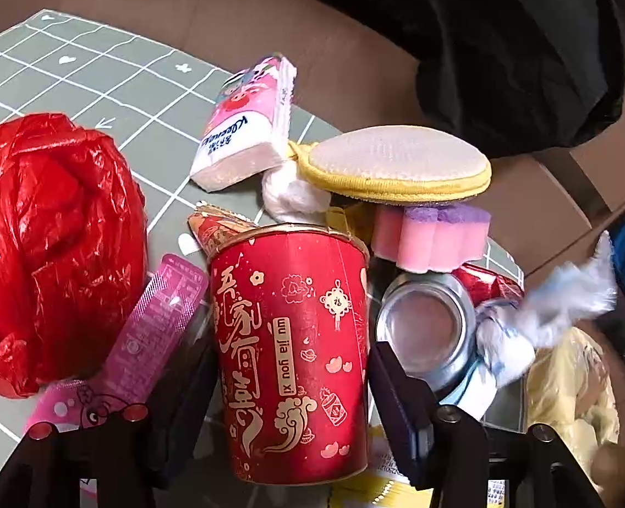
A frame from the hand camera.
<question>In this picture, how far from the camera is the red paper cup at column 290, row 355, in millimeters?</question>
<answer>96</answer>
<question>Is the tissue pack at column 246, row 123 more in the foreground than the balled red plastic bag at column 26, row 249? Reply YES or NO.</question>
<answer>NO</answer>
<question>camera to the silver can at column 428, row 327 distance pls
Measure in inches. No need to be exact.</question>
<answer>6</answer>
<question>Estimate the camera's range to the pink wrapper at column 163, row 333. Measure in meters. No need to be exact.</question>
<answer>0.11</answer>
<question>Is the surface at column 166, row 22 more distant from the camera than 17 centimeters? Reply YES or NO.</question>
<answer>YES</answer>
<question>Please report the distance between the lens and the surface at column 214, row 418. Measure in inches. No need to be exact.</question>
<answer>5</answer>
